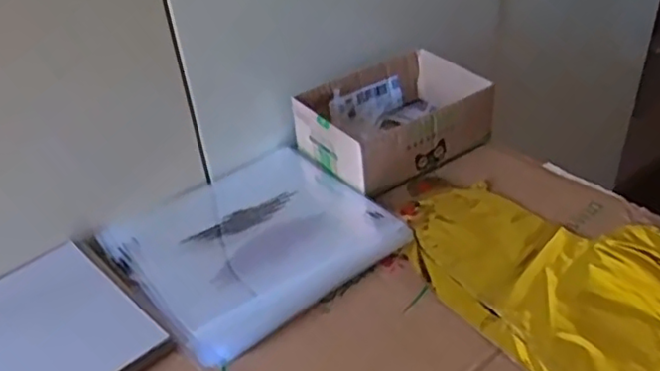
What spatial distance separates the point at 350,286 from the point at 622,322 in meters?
0.23

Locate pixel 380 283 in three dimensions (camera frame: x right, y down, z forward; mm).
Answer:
(45, 86, 564)

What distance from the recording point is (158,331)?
523mm

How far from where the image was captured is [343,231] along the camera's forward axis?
608 millimetres

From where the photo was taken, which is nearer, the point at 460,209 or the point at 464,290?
the point at 464,290

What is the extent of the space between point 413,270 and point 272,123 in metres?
0.27

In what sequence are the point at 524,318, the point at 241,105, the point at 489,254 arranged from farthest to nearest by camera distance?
the point at 241,105
the point at 489,254
the point at 524,318

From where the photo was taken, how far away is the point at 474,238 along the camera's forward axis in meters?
0.59

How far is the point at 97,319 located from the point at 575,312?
0.39 m

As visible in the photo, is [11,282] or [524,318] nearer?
[524,318]

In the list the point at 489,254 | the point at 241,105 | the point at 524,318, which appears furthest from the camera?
the point at 241,105

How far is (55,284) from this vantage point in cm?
57.4

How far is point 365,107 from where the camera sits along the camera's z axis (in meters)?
0.75

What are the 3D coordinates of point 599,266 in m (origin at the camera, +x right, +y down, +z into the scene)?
(0.239, 0.072, 0.553)

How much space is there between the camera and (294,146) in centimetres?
74.1

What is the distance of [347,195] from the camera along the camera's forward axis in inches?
25.55

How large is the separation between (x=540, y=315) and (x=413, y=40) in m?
0.75

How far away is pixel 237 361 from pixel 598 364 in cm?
27.8

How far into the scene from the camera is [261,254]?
1.938ft

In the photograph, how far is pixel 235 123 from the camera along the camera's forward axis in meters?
0.72

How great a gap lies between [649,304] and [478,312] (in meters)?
0.14

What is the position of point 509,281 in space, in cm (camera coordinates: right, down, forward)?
(15.5, 8.3, 54.6)

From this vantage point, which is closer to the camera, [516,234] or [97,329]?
[97,329]
